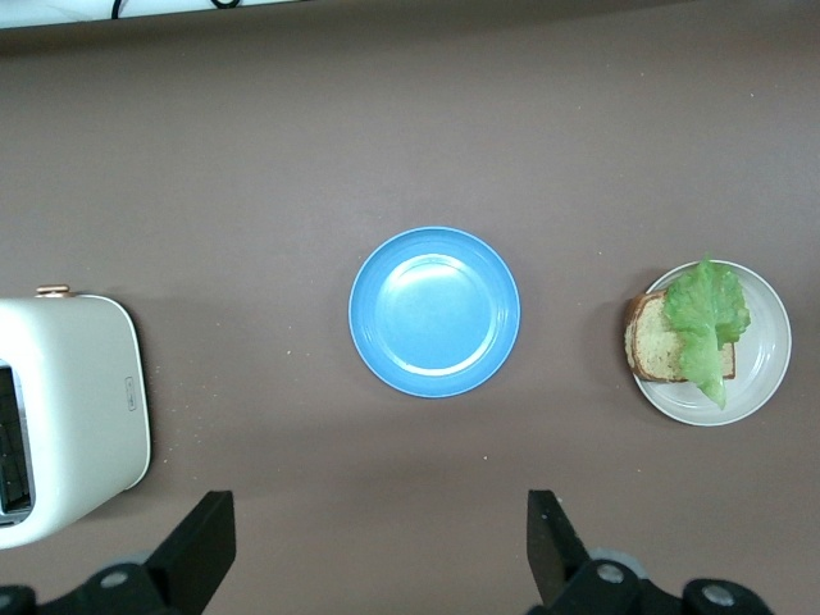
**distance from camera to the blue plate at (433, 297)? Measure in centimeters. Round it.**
59

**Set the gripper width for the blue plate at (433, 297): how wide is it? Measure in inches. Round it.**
8

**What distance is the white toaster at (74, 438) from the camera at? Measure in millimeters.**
454

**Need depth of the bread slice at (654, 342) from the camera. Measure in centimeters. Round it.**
57

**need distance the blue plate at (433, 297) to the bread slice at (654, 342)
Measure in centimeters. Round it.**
26

